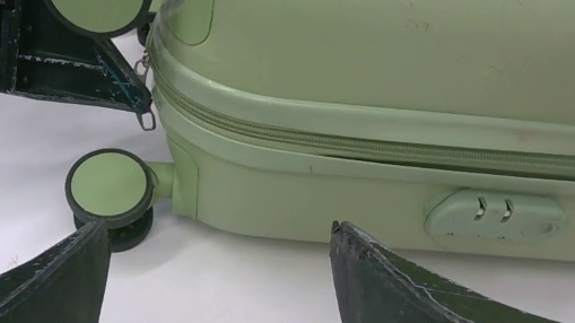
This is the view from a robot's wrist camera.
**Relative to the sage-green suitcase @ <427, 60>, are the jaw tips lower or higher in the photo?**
lower

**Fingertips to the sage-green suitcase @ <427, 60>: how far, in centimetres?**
14.2 centimetres

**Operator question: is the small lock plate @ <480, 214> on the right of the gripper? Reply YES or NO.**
YES

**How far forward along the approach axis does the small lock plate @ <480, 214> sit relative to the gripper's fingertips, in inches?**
3.2 inches

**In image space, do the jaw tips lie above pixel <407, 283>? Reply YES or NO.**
YES

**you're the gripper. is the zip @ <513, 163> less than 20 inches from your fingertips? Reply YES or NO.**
YES

